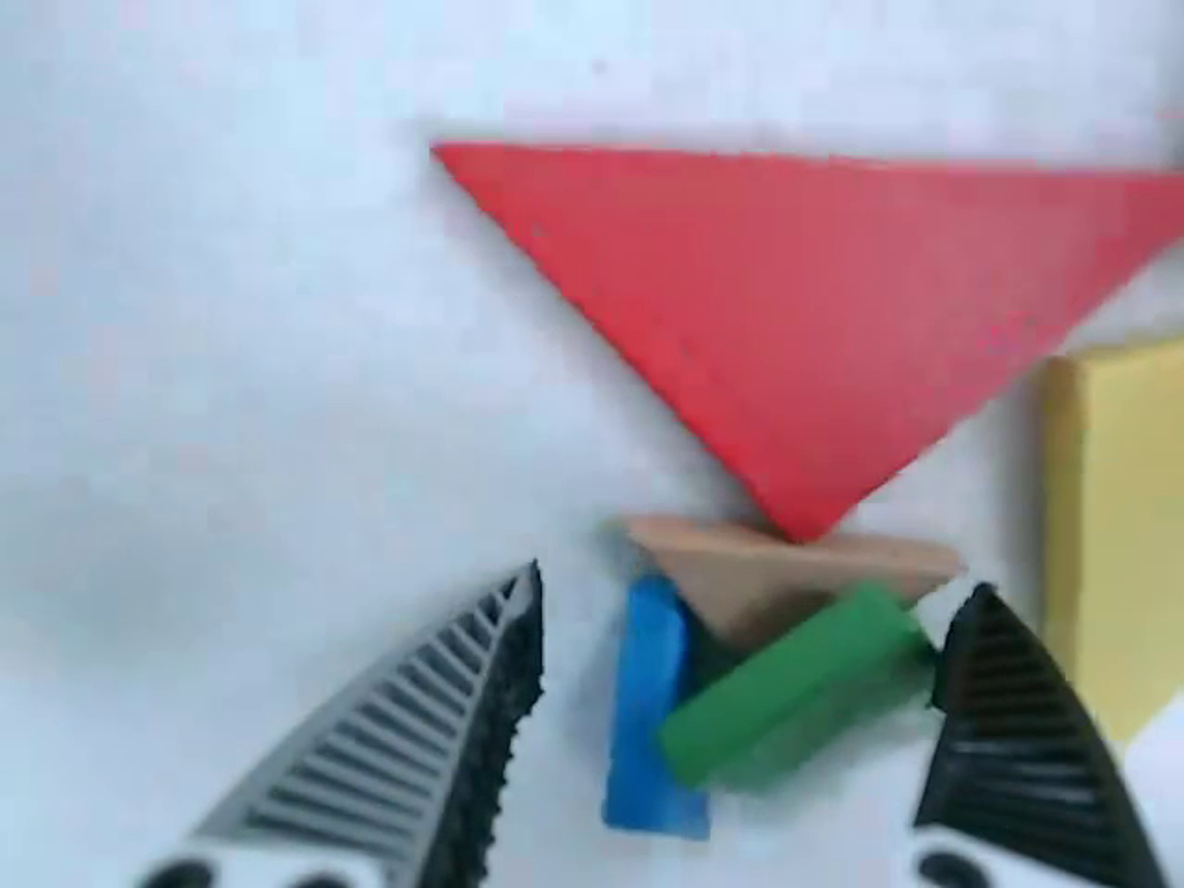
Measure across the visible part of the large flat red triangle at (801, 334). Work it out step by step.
True size ~ 5.2 cm
Edges: (792, 535), (809, 158)
Size in the image = sqrt((809 - 792)**2 + (535 - 158)**2) = 377 px
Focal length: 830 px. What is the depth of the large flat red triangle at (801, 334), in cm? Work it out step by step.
Depth = focal length * true size / size in the image = 830 * 5.2 / 377 = 11.4 cm
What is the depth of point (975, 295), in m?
0.11
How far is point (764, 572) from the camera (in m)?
0.12
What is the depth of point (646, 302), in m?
0.11
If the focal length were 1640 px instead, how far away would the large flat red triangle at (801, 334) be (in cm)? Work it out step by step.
Depth = focal length * true size / size in the image = 1640 * 5.2 / 377 = 22.6 cm
